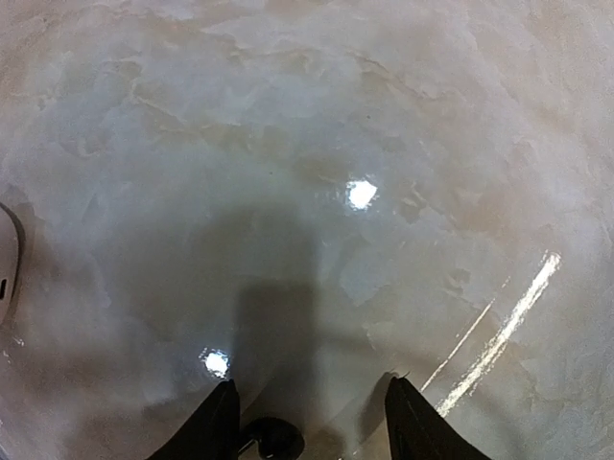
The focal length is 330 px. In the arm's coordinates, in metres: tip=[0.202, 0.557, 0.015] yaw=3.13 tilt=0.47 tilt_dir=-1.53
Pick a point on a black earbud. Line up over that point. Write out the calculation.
Black earbud: at (280, 440)
Where the gripper would land: (312, 393)
Error right in the image ≈ -0.011 m
Error up in the image ≈ -0.018 m
Image right, in the arm's axes = (cos(yaw), sin(yaw)) = (cos(3.13), sin(3.13)) = (-1.000, 0.012)
Image up, in the arm's axes = (-sin(yaw), cos(yaw)) = (-0.012, -1.000)
Move = error right × image right + error up × image up = -0.011 × (-1.000, 0.012) + (-0.018) × (-0.012, -1.000) = (0.011, 0.018) m
Goal = tip + move = (0.202, 0.557) + (0.011, 0.018) = (0.213, 0.575) m
Distance to move = √(0.011² + 0.018²) = 0.021 m
Already lined up (within 0.02 m)? 0.021 ≥ 0.02, so no
